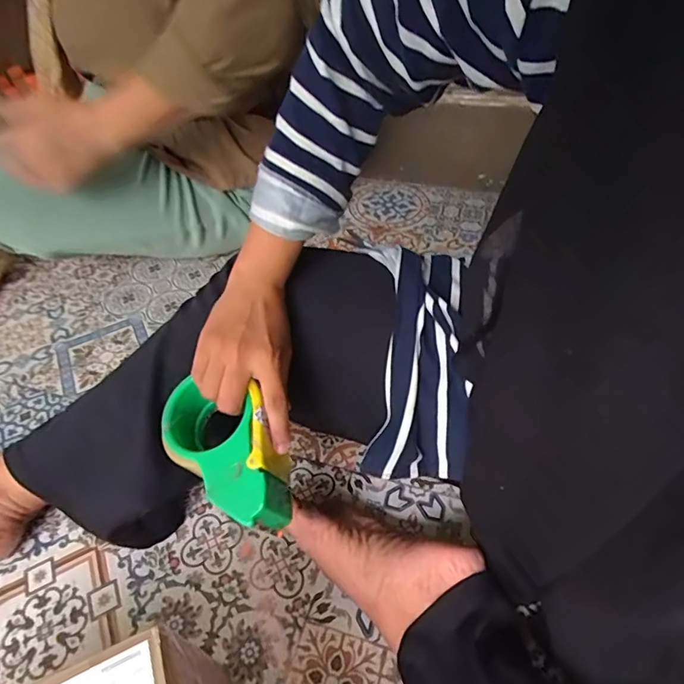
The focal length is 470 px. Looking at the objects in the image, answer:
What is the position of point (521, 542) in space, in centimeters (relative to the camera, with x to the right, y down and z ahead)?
(13.0, 14.4, 33.8)

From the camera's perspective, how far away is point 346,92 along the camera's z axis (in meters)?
0.34

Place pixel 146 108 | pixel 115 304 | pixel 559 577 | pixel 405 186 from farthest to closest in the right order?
pixel 405 186 → pixel 115 304 → pixel 146 108 → pixel 559 577

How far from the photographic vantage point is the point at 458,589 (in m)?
0.38

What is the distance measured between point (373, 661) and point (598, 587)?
0.21 meters

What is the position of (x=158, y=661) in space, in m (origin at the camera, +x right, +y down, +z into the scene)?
(-0.104, 0.180, 0.265)

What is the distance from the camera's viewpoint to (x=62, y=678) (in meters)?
0.26

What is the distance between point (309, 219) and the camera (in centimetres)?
38.0

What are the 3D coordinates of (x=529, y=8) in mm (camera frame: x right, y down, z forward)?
(81, -144, 203)

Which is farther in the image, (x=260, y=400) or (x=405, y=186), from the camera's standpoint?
(x=405, y=186)

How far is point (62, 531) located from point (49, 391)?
0.19 meters

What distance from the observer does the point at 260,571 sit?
1.479 feet

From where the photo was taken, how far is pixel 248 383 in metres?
0.37

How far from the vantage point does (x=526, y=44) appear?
0.696ft

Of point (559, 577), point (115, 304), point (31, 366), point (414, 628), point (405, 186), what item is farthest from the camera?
point (405, 186)

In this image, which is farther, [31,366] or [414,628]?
[31,366]

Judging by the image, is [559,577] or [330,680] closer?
[559,577]

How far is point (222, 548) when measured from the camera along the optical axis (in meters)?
0.47

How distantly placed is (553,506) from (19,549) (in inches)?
19.51

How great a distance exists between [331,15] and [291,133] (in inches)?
3.17

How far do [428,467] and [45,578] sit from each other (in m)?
0.38

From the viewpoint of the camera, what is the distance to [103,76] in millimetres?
653

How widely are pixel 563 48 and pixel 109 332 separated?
630 millimetres
